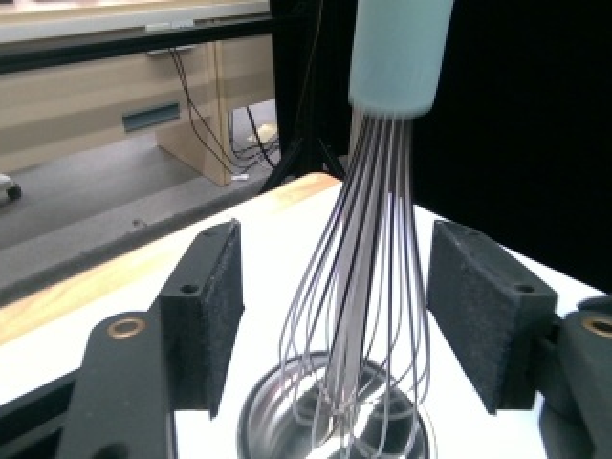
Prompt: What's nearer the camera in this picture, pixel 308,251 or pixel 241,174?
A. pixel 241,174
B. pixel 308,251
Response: B

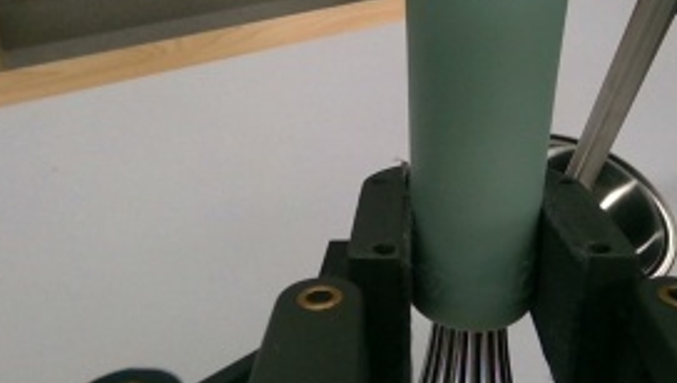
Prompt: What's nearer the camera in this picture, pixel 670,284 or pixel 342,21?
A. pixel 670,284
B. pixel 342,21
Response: A

